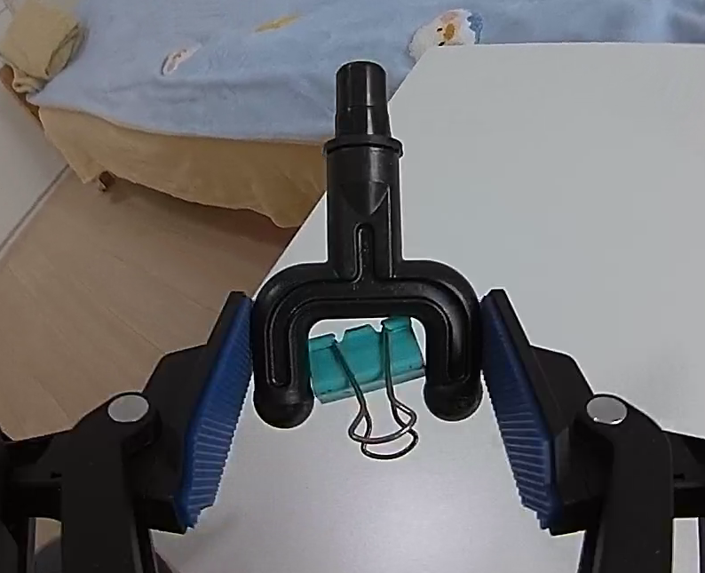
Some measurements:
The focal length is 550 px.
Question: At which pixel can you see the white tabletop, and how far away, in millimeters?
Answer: (673, 217), 221 millimeters

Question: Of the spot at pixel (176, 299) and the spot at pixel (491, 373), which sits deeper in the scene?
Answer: The spot at pixel (176, 299).

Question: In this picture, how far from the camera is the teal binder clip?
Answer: 118 millimeters.

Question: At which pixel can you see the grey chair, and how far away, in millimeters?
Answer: Not found.

